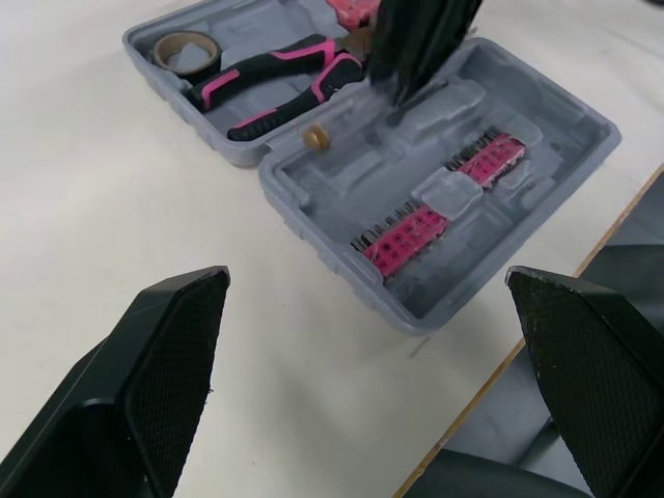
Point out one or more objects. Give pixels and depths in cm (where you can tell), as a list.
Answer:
- pink-handled pliers (257, 68): 24.4 cm
- pink bit rack (431, 214): 20.6 cm
- pink tape measure (352, 9)
- tape roll (180, 50): 25.4 cm

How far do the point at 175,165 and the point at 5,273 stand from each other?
92 mm

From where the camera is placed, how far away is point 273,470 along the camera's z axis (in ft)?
0.500

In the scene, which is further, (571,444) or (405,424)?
(405,424)

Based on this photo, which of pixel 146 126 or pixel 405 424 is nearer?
pixel 405 424

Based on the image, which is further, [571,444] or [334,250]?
[334,250]

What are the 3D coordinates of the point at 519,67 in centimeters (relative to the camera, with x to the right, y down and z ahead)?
(12.2, -11.9, 26.6)

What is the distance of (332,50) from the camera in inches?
10.13

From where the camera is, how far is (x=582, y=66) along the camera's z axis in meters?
0.307

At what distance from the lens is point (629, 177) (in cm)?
25.3

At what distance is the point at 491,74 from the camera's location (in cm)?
27.2

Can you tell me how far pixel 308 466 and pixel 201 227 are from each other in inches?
4.64

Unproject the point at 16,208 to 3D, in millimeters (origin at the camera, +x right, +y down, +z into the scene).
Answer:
(-156, -20, 196)

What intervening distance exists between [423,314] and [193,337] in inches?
5.20

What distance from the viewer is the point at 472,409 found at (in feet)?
0.573

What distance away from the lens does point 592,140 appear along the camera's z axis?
25.2 cm

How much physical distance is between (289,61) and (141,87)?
9.1cm

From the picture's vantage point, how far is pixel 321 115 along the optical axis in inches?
9.00
